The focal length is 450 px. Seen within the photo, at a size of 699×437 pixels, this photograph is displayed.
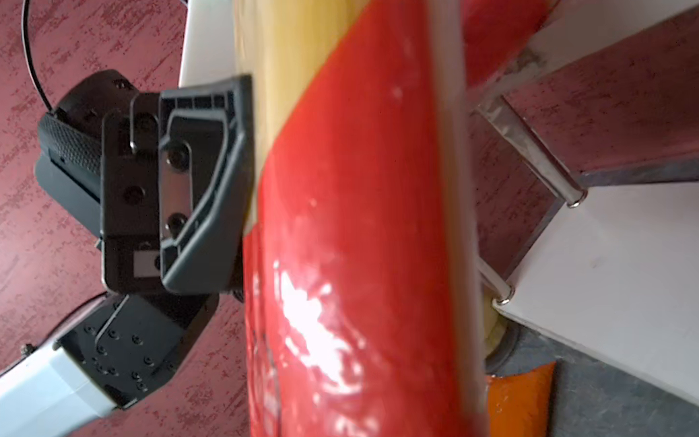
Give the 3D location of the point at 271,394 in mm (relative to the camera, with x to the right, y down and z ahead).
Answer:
(-12, 25, 69)

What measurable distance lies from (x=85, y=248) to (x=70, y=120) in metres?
0.53

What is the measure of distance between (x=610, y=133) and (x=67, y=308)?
859 millimetres

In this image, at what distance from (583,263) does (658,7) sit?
457 millimetres

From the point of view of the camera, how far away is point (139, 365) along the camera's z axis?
0.845 ft

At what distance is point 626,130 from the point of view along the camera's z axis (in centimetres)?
67.3

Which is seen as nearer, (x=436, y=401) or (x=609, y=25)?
(x=436, y=401)

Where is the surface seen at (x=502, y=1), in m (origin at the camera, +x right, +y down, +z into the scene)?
(0.051, -0.068, 0.152)

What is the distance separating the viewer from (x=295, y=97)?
6.3cm

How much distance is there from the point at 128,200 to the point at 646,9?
0.569 ft

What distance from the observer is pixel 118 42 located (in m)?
0.70

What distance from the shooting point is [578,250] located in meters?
0.54

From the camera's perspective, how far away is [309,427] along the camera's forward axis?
0.06 m

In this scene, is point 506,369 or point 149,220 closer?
point 149,220

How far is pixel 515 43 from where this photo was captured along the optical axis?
0.15 meters

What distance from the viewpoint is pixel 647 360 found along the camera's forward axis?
37.2cm

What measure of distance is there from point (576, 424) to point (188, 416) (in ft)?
1.81

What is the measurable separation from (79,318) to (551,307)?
45.9cm

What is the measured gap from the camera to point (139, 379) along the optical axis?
26.1 centimetres

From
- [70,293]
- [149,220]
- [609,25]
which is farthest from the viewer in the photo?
[70,293]

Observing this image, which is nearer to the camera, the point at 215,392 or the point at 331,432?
the point at 331,432

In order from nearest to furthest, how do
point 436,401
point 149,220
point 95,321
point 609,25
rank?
1. point 436,401
2. point 609,25
3. point 149,220
4. point 95,321

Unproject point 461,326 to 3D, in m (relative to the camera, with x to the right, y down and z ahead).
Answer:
(0.015, 0.014, 0.061)
